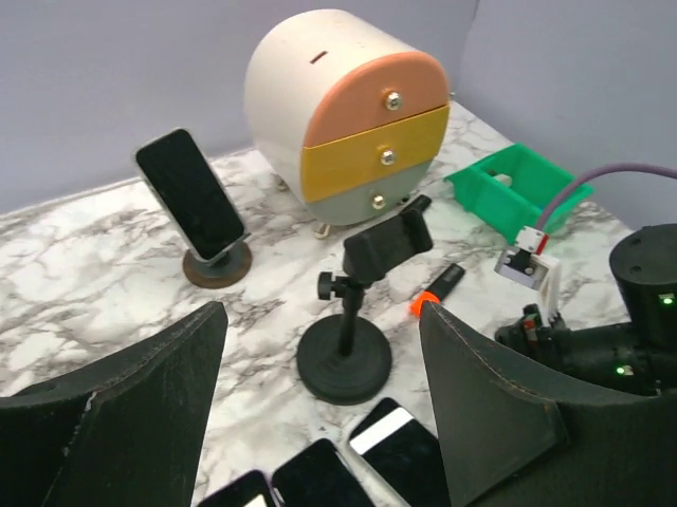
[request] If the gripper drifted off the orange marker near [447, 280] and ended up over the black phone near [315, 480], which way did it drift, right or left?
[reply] Left.
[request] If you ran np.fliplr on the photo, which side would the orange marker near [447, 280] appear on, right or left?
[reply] Left.
